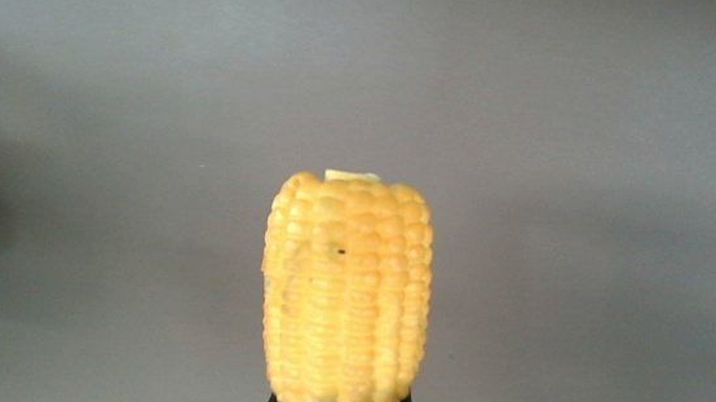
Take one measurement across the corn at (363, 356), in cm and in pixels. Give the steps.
True size ≈ 4.0 cm
Edge pixels: (265, 353), (420, 358)
Size in pixels = √((420 − 265)² + (358 − 353)²) = 155 px
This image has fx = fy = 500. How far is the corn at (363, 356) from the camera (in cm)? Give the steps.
Depth = focal length × true size ÷ size in pixels = 500 × 4.0 ÷ 155 = 12.9 cm
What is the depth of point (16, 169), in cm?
45.3
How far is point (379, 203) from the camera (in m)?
0.13
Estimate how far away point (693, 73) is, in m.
0.36
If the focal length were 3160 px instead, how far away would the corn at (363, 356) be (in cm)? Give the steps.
Depth = focal length × true size ÷ size in pixels = 3160 × 4.0 ÷ 155 = 81.5 cm
